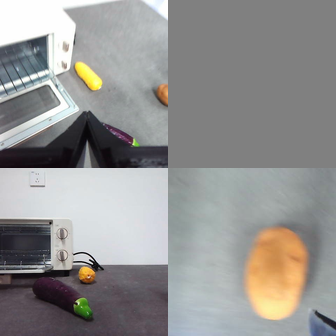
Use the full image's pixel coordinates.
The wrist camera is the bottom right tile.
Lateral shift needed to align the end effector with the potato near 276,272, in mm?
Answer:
right 40
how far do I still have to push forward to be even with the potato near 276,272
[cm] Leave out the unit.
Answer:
8.5
